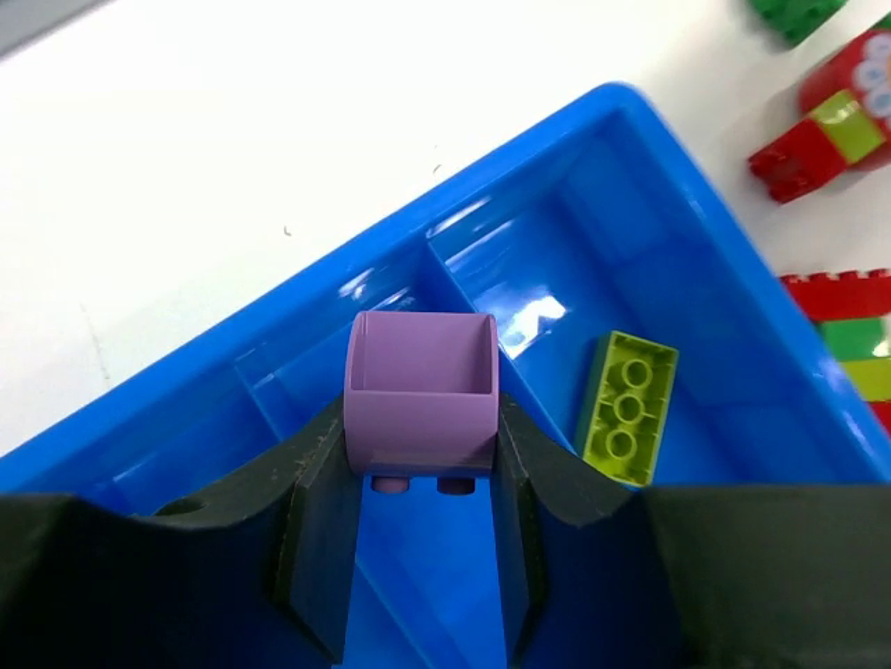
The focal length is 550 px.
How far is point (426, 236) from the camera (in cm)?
19.5
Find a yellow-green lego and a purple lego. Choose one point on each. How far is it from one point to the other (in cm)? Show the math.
Yellow-green lego: at (632, 368), depth ≈ 25.0 cm
Purple lego: at (422, 370), depth ≈ 13.0 cm
Offset in the image plane ≈ 9.1 cm
Depth offset = 25.0 - 13.0 = 12.0 cm
Distance = √(offset in the image plane² + depth offset²) = √(9.1² + 12.0²) = 15.1 cm
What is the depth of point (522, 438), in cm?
10.6
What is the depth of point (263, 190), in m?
0.26
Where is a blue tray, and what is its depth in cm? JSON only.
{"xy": [586, 230], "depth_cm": 25.8}
